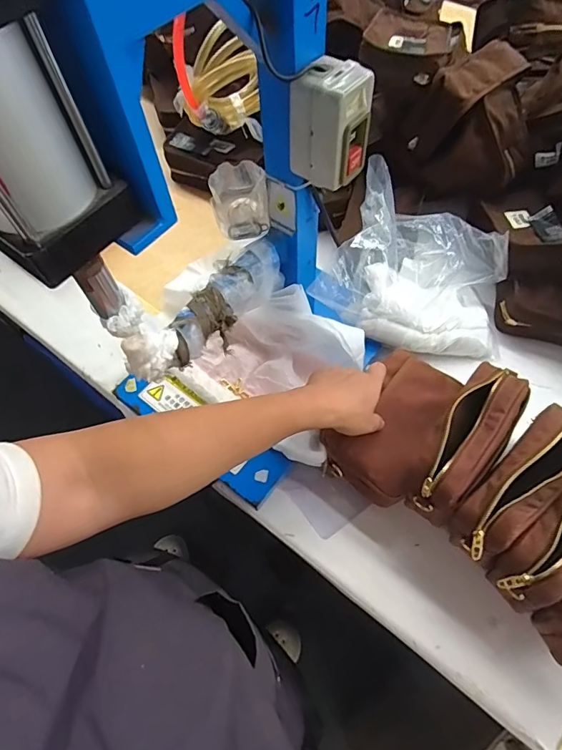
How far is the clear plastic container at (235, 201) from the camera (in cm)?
48.8
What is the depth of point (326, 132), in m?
0.344
